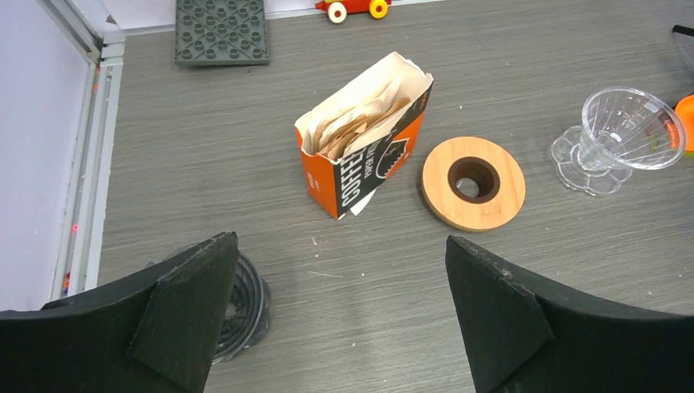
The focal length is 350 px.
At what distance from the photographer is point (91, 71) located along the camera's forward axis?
54.0 cm

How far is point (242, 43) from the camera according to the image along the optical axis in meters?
0.51

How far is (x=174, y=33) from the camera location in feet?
1.77

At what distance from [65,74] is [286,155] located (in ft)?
1.14

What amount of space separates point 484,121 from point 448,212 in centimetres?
16.0

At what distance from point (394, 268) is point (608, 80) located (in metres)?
0.42

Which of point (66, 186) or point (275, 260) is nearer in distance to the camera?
point (275, 260)

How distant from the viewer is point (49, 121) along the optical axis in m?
0.45

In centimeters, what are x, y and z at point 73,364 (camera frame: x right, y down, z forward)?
(-4.8, 2.9, 6.1)

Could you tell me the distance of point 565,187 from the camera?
43.7 cm

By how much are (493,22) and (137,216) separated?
0.58 m

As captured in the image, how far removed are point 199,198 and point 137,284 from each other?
362mm

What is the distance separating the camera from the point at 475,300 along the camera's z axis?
0.384ft

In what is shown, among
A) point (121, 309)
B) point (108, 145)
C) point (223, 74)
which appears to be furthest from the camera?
point (223, 74)

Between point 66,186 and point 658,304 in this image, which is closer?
point 658,304

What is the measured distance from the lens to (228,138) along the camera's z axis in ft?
1.52

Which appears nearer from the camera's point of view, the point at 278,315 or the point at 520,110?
the point at 278,315

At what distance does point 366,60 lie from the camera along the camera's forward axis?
1.698ft

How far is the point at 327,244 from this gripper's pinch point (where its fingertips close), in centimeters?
26.0

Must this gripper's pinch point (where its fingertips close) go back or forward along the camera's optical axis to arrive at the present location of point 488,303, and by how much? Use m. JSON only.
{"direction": "back", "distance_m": 0.043}

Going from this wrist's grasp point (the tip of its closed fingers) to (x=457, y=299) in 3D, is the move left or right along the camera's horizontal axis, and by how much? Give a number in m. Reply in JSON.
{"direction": "right", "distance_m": 0.045}

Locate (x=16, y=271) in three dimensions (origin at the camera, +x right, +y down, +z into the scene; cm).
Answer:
(-35.9, 7.9, 38.0)

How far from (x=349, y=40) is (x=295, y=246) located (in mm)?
326

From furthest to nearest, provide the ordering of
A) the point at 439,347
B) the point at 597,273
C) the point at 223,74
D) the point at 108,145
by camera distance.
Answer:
the point at 223,74, the point at 108,145, the point at 597,273, the point at 439,347

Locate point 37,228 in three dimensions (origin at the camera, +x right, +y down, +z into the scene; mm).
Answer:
(-366, 35, 414)

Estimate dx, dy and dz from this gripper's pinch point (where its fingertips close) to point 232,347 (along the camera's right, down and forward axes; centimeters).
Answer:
(-10.2, 11.9, 17.5)

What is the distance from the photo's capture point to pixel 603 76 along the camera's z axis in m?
0.51
